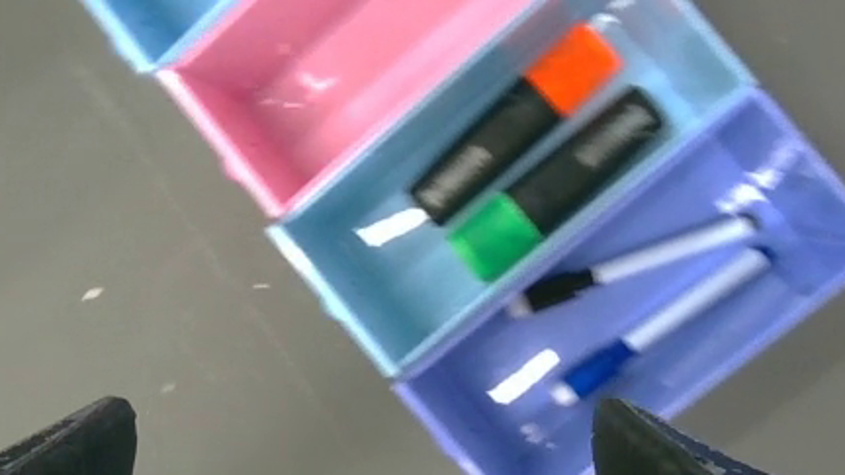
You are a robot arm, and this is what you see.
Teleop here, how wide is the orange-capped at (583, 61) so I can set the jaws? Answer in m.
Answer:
Approx. 0.035 metres.
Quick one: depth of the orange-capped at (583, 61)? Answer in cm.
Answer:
Approx. 32.4 centimetres.
